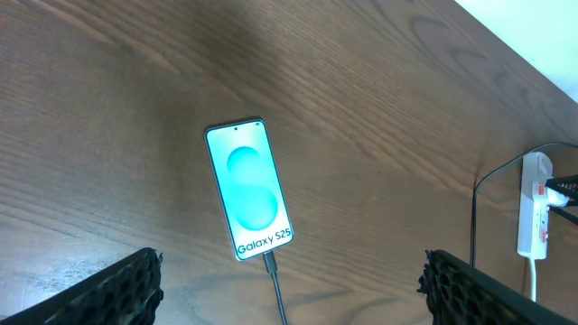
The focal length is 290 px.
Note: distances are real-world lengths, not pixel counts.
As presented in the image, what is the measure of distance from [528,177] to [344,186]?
435 millimetres

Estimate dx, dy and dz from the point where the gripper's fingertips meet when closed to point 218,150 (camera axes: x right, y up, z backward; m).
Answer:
(-0.077, 0.047, -0.216)

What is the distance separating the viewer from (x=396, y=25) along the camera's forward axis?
0.463m

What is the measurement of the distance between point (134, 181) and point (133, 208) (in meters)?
0.025

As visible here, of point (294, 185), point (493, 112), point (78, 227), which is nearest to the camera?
point (78, 227)

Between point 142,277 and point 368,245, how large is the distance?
1.162 feet

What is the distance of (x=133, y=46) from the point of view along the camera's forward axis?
0.956 ft

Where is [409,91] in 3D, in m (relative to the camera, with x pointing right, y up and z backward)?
(0.186, 0.113, -0.462)

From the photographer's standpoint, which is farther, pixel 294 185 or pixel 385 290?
pixel 385 290

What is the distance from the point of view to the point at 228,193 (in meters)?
0.313

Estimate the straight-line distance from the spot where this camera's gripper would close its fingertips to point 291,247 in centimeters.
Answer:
26.1

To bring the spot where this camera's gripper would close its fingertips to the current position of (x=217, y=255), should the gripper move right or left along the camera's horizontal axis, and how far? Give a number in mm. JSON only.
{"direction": "left", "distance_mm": 78}

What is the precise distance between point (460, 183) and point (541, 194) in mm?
183

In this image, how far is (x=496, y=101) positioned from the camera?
1.872 ft

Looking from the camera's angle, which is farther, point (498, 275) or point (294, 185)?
point (498, 275)

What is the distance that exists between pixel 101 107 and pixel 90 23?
0.083 metres

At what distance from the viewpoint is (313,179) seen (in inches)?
14.59

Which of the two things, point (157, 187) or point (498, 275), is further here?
point (498, 275)

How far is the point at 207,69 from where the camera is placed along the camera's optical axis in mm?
323

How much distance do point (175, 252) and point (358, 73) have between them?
328mm

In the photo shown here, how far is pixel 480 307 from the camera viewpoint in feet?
0.230

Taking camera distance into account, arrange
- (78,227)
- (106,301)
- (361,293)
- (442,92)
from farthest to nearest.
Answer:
(442,92), (361,293), (78,227), (106,301)

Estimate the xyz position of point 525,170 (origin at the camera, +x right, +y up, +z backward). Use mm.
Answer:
(466, -14, -579)

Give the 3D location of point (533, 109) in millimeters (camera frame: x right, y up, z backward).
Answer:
(526, 117, -632)

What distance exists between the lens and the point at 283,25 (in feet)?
1.216

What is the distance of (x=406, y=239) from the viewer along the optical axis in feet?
1.416

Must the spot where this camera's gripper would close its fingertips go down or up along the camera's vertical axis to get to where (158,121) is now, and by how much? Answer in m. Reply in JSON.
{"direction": "up", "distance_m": 0.076}
